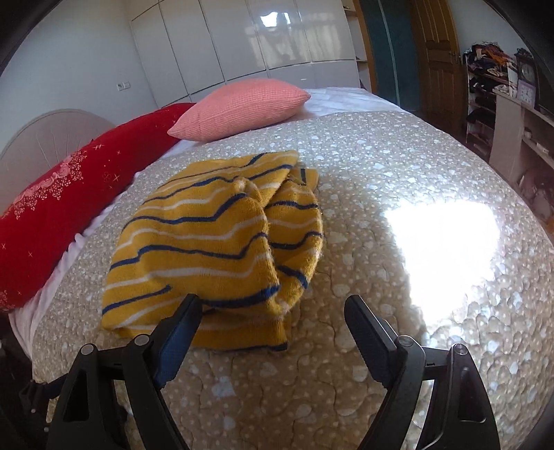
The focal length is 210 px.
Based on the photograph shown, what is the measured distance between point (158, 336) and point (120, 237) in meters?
0.180

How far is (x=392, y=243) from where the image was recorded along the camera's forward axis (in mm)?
180

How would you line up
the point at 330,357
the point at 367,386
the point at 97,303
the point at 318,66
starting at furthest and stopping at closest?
1. the point at 318,66
2. the point at 97,303
3. the point at 330,357
4. the point at 367,386

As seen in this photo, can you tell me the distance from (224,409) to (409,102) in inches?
141.21

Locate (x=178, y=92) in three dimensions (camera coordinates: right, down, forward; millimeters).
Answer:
(-1026, -1567, 1717)

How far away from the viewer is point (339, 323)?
144 mm

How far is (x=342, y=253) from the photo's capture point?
0.616ft

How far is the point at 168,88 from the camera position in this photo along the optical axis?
1.667 meters

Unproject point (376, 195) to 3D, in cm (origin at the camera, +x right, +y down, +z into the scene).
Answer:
(12.4, -5.2, 23.4)

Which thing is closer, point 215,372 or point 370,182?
point 215,372

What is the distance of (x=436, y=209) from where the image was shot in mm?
191

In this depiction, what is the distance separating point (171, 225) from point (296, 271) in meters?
0.124

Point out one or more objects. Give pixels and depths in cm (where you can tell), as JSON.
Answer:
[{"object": "pink pillow", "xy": [242, 107], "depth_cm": 50.2}, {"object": "long red pillow", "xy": [69, 194]}]

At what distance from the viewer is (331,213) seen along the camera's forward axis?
231mm

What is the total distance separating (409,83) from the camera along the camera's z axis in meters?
1.974

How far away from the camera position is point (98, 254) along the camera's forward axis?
308 millimetres

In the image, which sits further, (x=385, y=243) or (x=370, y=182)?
(x=370, y=182)

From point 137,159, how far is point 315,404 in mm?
798
